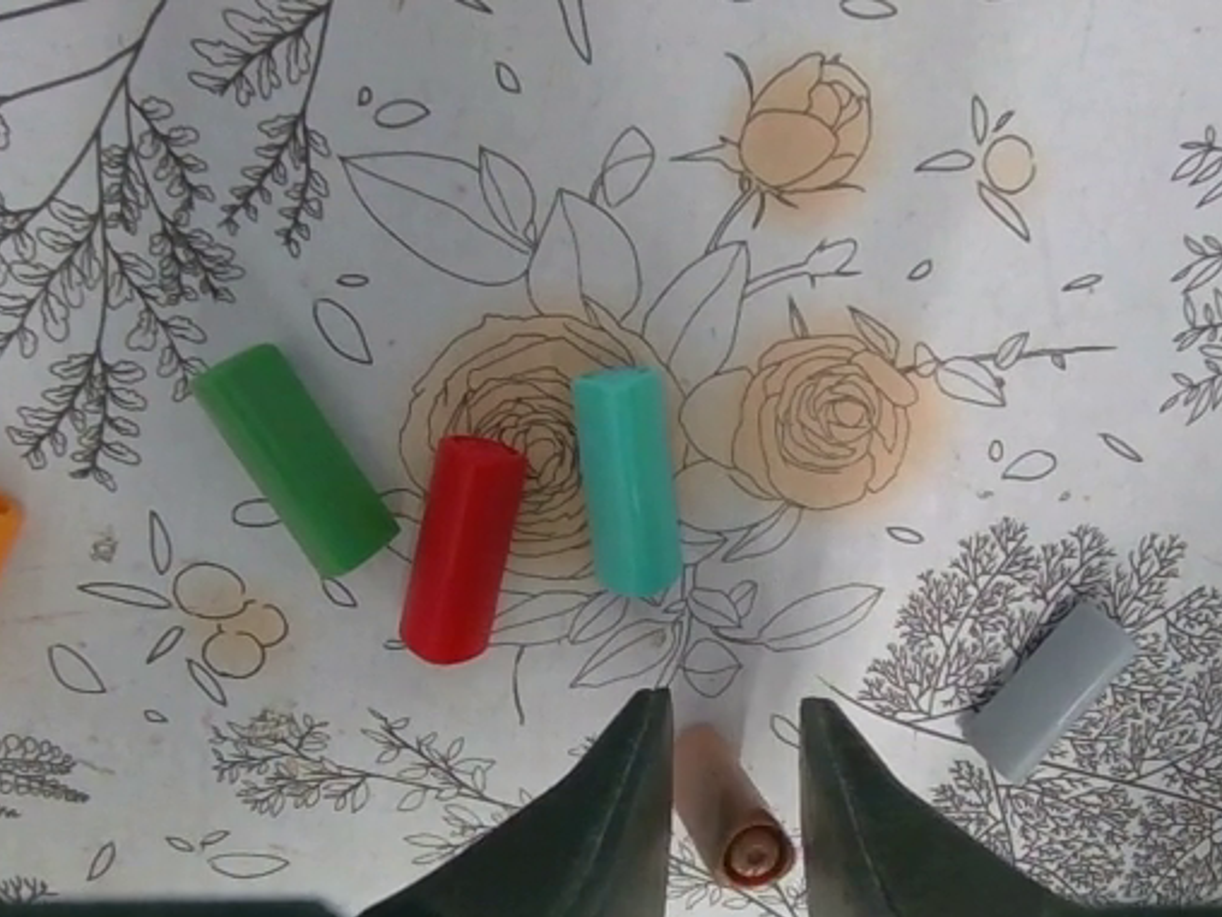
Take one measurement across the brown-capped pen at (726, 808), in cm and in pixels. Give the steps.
Real span: about 1.3 cm
Endpoints: (688, 833), (757, 789)
Apparent span = sqrt((757 - 688)^2 + (833 - 789)^2) = 82 px
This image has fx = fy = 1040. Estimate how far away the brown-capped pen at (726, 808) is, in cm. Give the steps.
Depth = focal length * real span / apparent span = 1040 * 1.3 / 82 = 16.5 cm
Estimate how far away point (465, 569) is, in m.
0.141
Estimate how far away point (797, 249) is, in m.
0.143
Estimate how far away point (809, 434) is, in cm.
15.2
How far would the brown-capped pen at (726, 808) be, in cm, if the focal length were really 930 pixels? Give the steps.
Depth = focal length * real span / apparent span = 930 * 1.3 / 82 = 14.7 cm
